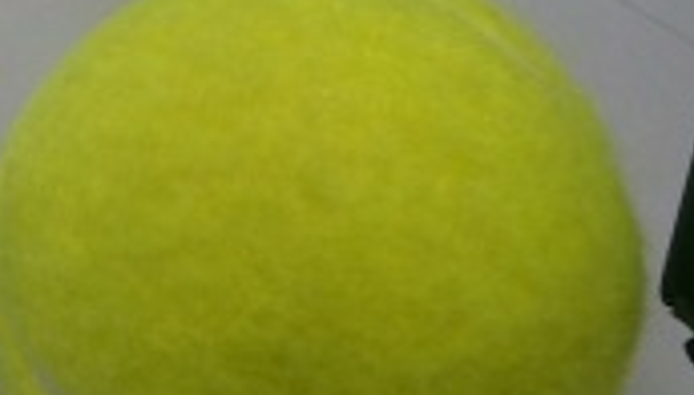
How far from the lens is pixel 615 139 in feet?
0.504

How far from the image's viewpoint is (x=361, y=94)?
6.7 centimetres

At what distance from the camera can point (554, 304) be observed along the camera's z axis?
70 millimetres

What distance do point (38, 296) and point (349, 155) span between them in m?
0.027

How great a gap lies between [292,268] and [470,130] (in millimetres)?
18

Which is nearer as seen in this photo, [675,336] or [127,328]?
[127,328]

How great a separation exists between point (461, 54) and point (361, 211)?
17 mm

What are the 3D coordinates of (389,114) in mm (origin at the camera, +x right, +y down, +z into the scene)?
(3, -6, 67)

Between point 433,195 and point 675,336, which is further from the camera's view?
point 675,336

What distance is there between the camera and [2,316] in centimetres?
7.2

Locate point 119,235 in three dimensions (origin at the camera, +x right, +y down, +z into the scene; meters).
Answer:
(-0.017, 0.003, 0.064)

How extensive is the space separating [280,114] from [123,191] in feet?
0.043

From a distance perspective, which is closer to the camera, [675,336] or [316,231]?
[316,231]

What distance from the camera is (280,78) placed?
0.218 ft

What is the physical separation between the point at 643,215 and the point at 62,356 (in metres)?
0.108

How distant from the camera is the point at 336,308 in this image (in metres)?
0.063

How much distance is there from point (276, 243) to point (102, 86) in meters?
0.021

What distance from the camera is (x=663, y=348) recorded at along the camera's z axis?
140 mm

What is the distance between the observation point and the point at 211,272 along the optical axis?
6.2cm

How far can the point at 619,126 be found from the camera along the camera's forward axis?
0.508 ft

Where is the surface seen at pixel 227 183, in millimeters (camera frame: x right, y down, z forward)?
(-9, -1, 63)
